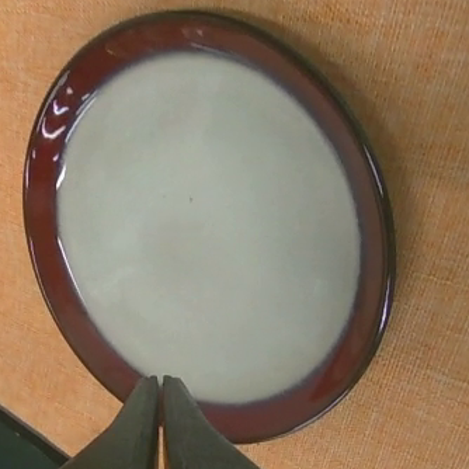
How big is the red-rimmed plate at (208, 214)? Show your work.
Physical size ≈ 19.6 cm
Edges: (140, 19), (278, 435)
Size in the image = √((278 - 140)² + (435 - 19)²) = 438 px
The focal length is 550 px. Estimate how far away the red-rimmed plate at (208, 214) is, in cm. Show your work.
Distance from the camera = focal length · physical size / size in the image = 550 · 19.6 / 438 = 24.6 cm
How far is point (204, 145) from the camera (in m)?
0.245
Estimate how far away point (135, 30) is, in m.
0.236
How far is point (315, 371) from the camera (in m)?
0.246
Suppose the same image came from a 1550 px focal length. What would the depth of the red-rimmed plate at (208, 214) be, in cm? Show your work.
Distance from the camera = focal length · physical size / size in the image = 1550 · 19.6 / 438 = 69.4 cm
